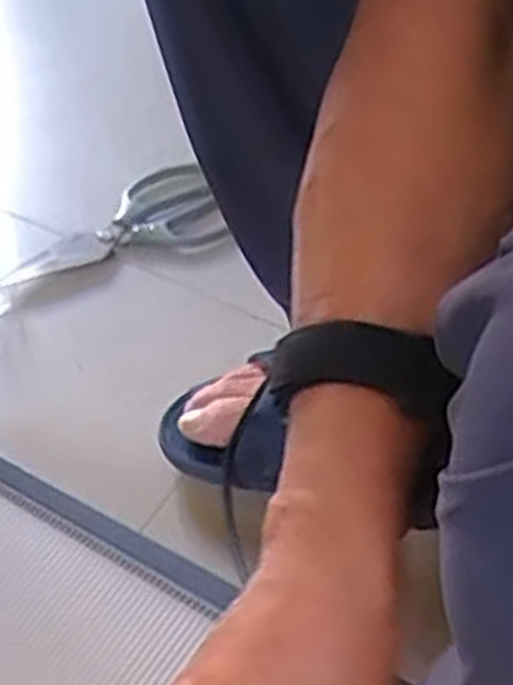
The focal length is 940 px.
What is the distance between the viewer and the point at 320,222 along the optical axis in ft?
1.149

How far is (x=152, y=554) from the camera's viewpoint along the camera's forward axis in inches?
18.34

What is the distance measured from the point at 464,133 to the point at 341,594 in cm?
16.1

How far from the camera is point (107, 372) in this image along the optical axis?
640 millimetres

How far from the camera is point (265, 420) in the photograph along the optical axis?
545mm

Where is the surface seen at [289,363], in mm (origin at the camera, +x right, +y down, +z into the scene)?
(11, 9, 338)

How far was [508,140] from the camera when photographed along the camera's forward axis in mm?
354

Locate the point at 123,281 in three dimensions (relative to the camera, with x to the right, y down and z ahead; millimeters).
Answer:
(-99, -43, 701)

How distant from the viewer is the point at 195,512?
1.810 ft

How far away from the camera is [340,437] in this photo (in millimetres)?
320

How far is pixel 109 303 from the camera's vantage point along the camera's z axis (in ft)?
2.248

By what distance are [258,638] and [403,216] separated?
15.3 cm

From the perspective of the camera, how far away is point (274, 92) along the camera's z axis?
1.880 ft

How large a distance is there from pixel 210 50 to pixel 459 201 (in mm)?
244

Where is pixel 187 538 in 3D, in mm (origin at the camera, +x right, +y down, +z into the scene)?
(-41, 116, 545)
